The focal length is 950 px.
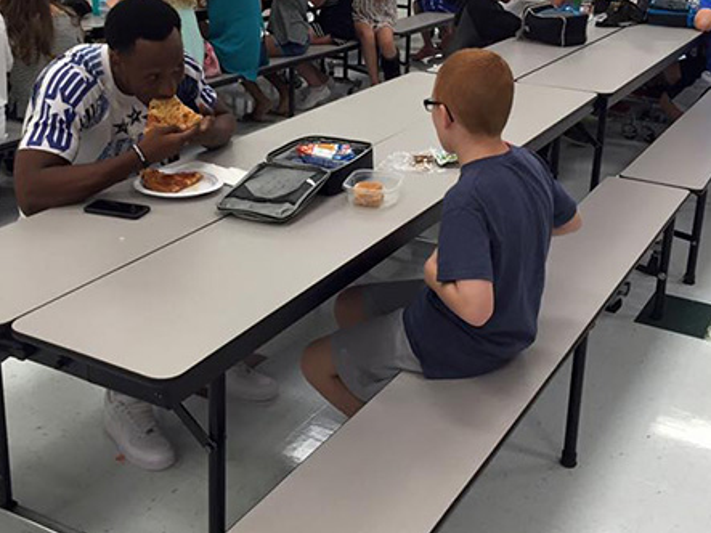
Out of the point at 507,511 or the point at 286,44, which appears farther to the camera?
the point at 286,44

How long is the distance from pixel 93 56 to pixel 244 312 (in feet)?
3.37

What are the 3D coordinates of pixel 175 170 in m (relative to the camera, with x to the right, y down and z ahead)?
(-0.50, -0.27, 2.63)

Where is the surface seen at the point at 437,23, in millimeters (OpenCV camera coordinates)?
(618, -1839, 7184)

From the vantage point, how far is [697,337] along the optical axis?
136 inches

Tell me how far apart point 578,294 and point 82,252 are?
4.44 ft

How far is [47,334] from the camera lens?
1777 mm

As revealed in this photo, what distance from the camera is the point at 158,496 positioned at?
249 cm

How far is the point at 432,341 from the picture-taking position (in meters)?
2.17

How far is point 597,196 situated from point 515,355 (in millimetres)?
1378

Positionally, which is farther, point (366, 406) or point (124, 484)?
point (124, 484)

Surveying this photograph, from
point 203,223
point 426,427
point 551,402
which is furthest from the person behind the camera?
point 551,402

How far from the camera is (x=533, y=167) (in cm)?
211

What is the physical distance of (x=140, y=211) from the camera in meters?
2.37

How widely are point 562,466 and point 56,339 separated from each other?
1541 mm

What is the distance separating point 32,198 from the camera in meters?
2.35

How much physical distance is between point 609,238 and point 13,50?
9.06 feet

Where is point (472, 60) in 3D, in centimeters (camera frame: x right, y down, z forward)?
(25, -44, 202)

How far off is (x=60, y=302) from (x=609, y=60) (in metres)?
3.44

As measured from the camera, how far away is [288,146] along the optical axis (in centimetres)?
273

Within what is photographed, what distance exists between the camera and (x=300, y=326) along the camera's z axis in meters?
3.48

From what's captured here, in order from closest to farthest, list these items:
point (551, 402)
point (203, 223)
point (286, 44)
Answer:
point (203, 223), point (551, 402), point (286, 44)
